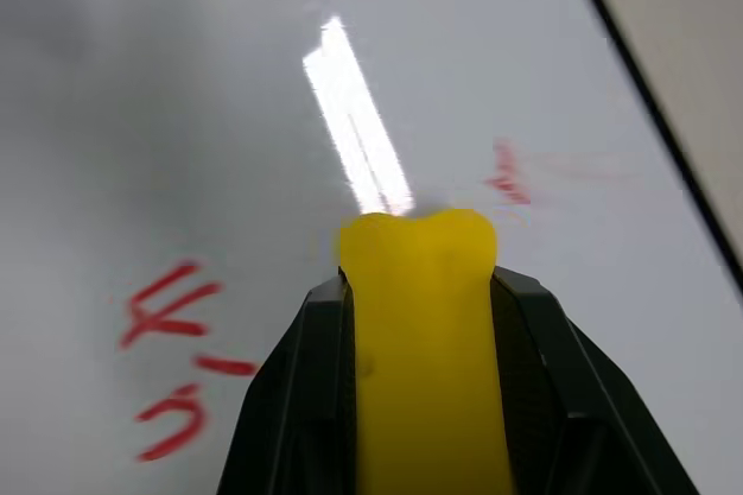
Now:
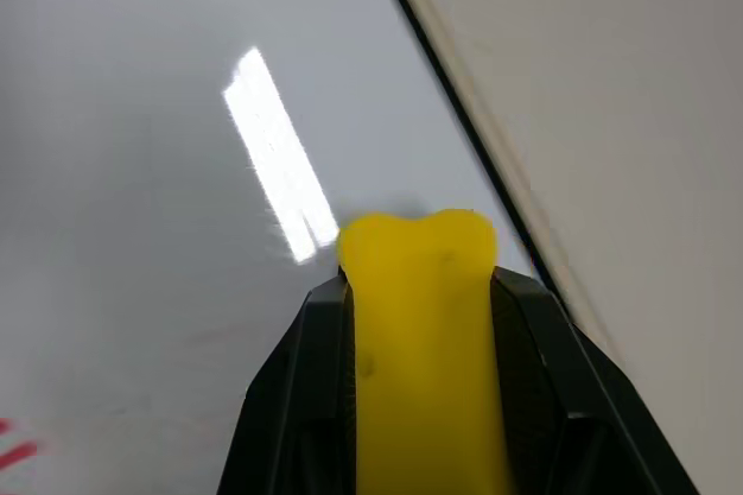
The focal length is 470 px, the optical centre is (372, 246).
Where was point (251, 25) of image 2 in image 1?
out of view
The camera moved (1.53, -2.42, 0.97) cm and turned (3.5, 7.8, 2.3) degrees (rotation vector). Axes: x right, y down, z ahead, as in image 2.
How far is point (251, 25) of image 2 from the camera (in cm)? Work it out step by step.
In image 1: out of view, so can't triangulate
Depth: about 13.1 cm
